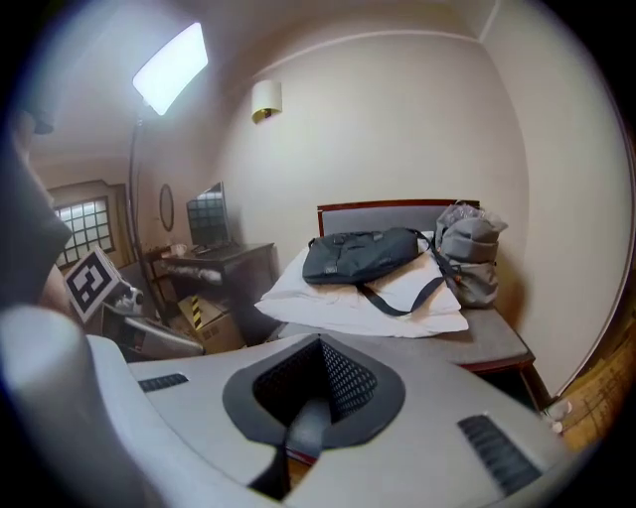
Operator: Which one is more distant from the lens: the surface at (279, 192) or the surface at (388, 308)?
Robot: the surface at (279, 192)
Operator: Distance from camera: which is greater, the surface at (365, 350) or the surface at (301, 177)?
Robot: the surface at (301, 177)
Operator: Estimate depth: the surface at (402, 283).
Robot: 0.471 metres
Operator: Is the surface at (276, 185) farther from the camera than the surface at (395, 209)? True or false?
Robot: true
